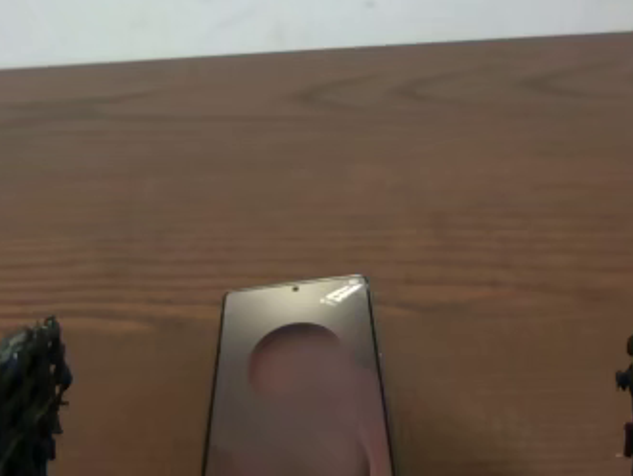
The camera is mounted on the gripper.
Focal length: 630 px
What is the distance between the camera and the phone @ x=298, y=436 (millimetres)? -> Approximately 261 mm.
what's the in-plane offset to the phone @ x=298, y=436 from the tool tip's line
Give it in millimetres. -> 25 mm left, 152 mm down.
